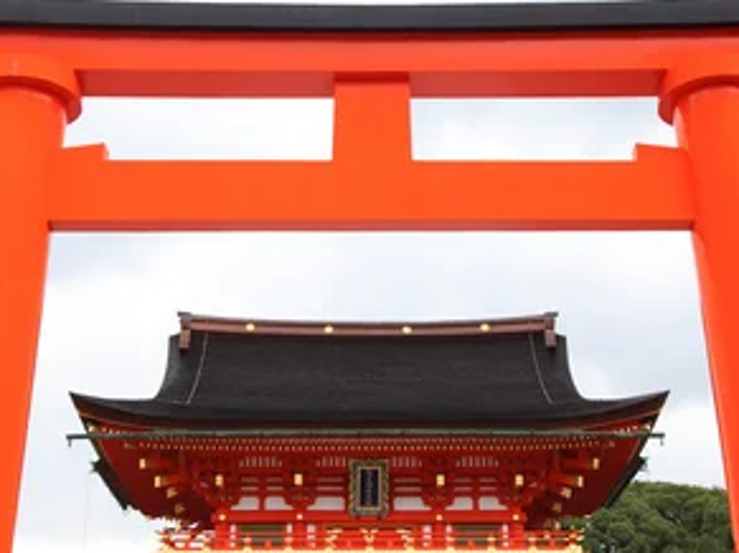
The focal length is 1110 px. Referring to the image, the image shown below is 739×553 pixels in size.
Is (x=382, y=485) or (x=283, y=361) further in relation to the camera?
(x=283, y=361)

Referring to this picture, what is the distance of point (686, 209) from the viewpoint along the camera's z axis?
5.60 metres

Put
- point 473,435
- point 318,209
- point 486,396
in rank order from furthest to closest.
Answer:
1. point 486,396
2. point 473,435
3. point 318,209

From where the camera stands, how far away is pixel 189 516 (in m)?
19.0

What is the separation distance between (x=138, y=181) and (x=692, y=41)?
3.00m

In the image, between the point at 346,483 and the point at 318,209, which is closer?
the point at 318,209

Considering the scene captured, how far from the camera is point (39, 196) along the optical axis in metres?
5.50

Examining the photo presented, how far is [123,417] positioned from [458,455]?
4.99 m

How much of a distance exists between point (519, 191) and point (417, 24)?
3.53 feet

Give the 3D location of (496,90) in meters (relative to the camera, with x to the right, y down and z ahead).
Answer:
(0.70, -1.03, 6.07)

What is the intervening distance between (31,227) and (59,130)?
2.22 ft

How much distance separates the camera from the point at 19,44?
5836mm

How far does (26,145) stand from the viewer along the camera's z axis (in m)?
5.56

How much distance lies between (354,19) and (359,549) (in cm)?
1172

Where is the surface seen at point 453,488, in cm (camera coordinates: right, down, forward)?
(129, 326, 1722)

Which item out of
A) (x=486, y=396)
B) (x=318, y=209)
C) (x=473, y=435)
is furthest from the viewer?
(x=486, y=396)

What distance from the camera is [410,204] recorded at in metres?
5.56

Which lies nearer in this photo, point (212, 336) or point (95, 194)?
point (95, 194)

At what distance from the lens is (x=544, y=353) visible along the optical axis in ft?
68.2

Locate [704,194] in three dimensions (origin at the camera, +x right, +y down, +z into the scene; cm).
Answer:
(167, -41, 551)

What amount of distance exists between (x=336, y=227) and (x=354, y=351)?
1543 cm

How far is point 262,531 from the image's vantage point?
55.5 feet

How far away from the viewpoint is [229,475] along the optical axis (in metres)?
17.0
